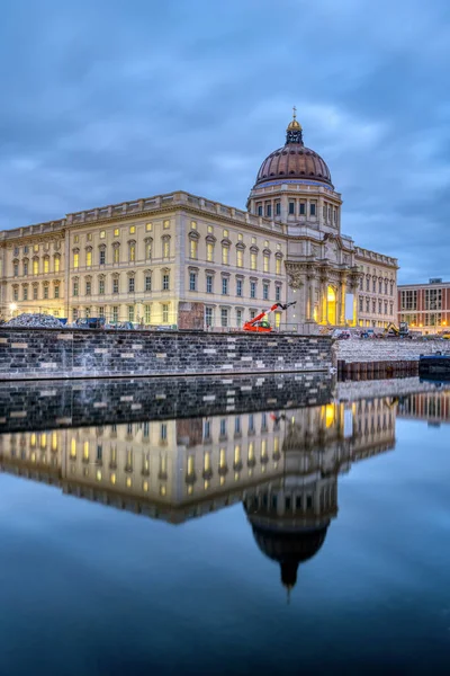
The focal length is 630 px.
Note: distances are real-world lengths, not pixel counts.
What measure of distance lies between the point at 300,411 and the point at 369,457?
8377 millimetres

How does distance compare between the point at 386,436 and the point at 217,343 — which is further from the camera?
the point at 217,343

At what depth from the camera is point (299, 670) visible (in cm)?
439

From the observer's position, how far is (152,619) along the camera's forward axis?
505 centimetres

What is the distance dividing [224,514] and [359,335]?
72424 millimetres

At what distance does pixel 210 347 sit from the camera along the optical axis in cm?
4075

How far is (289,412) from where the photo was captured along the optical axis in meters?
20.8

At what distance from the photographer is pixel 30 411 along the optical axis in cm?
1908

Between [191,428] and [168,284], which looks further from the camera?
[168,284]

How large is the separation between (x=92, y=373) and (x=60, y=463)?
24.0m

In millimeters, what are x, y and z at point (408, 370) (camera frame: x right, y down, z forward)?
(20573, 3586, 69938)

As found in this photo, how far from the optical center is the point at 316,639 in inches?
189

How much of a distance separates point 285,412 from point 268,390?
10.0m

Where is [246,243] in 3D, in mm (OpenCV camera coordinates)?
(2636, -11286, 75125)

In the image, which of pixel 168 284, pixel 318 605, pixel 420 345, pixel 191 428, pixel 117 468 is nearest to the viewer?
pixel 318 605

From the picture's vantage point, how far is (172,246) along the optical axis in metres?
64.8

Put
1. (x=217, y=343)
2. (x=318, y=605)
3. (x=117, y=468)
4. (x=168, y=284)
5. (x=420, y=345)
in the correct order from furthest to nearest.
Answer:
(x=420, y=345) > (x=168, y=284) > (x=217, y=343) > (x=117, y=468) > (x=318, y=605)

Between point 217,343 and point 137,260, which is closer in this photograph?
point 217,343

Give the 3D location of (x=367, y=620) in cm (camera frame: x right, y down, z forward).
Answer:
(117, 231, 513)

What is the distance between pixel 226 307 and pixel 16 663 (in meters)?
67.3

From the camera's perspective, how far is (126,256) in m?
69.2

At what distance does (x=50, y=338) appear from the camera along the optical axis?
3266 cm

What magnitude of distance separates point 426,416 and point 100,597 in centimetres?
1835
